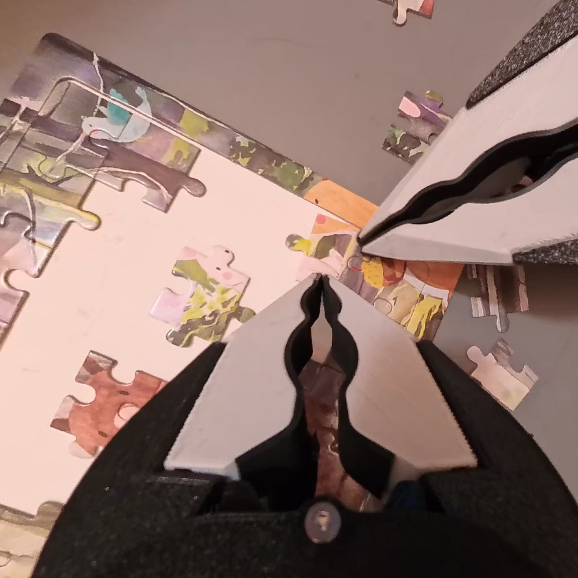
> I'd like the distance from the camera to the point at 211,570.
a: 20.7 centimetres
b: 4.5 centimetres
c: 9.7 centimetres
b
> Depth estimate for the point at 395,35, please.
a: 8.6 centimetres
b: 17.5 centimetres
b
> Which is the far one, the point at 25,394 or the point at 312,82?
a: the point at 25,394
b: the point at 312,82
b
> Along the camera's optical axis, how much farther is the point at 104,162 than the point at 243,464?
a: 9.5 centimetres
b: 5.2 centimetres
c: 17.5 centimetres
d: 32.1 centimetres
a
> distance camera the point at 224,424
a: 4.7 centimetres
b: 16.8 centimetres
c: 11.0 centimetres
d: 7.1 centimetres
d
> Calculate the distance from the point at 243,464 to the point at 211,570. I need it in cm.
1.9 centimetres
